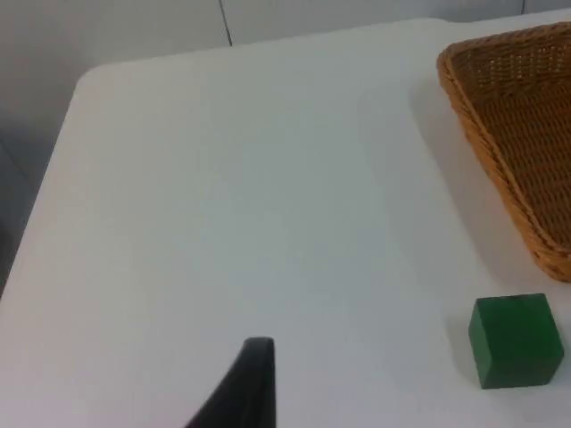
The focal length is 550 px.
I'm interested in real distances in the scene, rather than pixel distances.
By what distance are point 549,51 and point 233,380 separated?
59.6 cm

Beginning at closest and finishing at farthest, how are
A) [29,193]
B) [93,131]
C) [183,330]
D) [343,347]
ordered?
1. [343,347]
2. [183,330]
3. [93,131]
4. [29,193]

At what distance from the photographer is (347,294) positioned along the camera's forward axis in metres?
0.473

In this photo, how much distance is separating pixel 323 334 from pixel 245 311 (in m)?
0.072

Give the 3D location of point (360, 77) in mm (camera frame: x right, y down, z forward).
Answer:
(88, -180, 671)

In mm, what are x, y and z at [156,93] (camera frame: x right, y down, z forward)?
(-170, -168, 706)

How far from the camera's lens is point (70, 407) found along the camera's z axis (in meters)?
0.439

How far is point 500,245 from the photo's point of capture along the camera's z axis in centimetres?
48.6

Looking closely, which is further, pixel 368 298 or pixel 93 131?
pixel 93 131

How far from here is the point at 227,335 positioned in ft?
1.517

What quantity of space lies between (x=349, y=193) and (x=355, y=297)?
12.2cm

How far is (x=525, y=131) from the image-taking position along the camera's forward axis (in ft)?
1.826

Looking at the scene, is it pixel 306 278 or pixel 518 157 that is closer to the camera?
pixel 306 278

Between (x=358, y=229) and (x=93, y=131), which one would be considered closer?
(x=358, y=229)

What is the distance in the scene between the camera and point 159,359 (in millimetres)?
456

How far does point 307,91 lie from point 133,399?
0.407m

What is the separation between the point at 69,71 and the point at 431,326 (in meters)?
0.605

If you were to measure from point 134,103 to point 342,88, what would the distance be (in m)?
0.263

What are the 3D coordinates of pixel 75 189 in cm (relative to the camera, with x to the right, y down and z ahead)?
(-23.5, -3.8, 60.6)

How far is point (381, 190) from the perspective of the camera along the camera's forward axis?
54.7 centimetres

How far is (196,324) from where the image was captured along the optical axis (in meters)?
0.474

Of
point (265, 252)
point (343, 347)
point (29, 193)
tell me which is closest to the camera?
point (343, 347)

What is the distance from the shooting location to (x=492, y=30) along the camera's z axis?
69.7 cm
